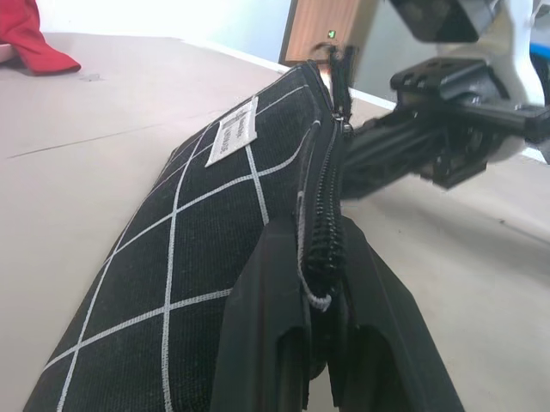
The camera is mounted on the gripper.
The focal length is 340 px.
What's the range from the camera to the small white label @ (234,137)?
16 centimetres
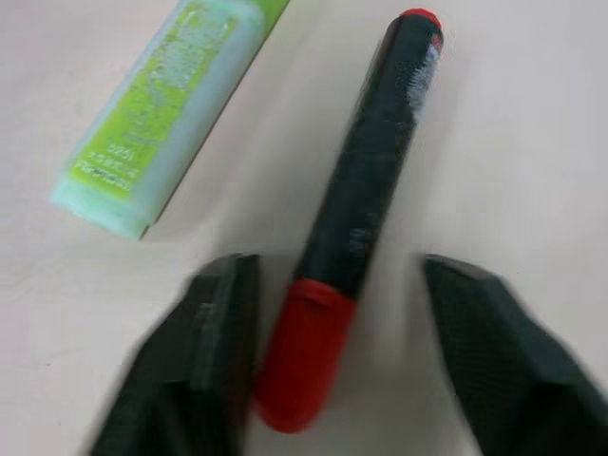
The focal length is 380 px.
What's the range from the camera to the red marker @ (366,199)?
9 centimetres
